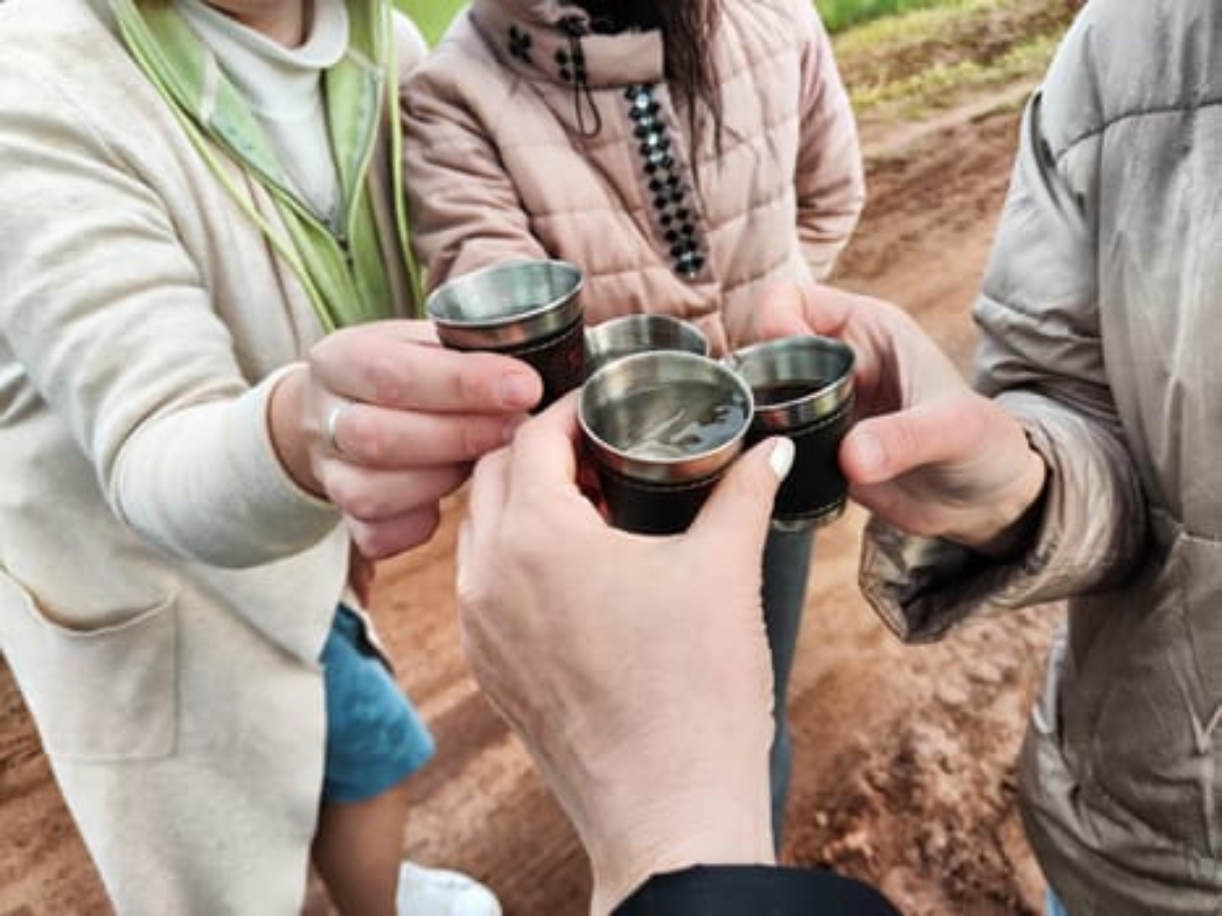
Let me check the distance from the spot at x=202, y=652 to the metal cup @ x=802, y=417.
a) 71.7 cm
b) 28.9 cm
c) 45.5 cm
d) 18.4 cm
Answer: b
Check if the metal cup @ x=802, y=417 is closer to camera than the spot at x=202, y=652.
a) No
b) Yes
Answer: b
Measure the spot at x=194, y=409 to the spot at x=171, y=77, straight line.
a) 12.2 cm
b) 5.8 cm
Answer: a
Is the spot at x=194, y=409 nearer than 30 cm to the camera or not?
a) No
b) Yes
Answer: a
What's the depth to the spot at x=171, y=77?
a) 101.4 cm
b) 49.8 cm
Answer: b
